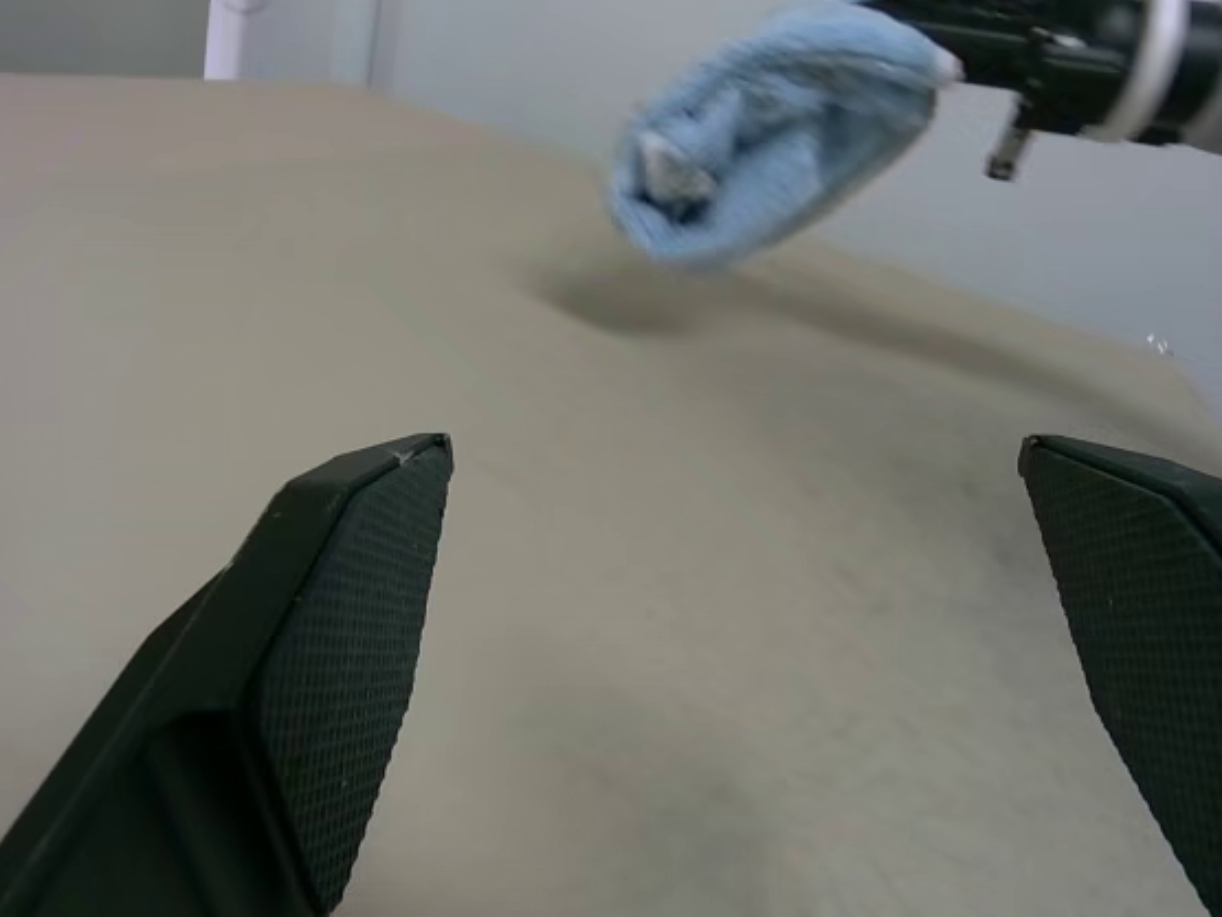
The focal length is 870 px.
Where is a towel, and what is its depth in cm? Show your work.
Location: (765, 128)
Opposite edges: (618, 225), (929, 38)
Size in pixels = √((929 − 618)² + (225 − 38)²) = 363 px
Actual size ≈ 14.1 cm
Depth = focal length × actual size / size in pixels = 870 × 14.1 / 363 = 33.8 cm
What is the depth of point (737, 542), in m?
0.246
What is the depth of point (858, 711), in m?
0.195
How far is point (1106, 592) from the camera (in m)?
0.085
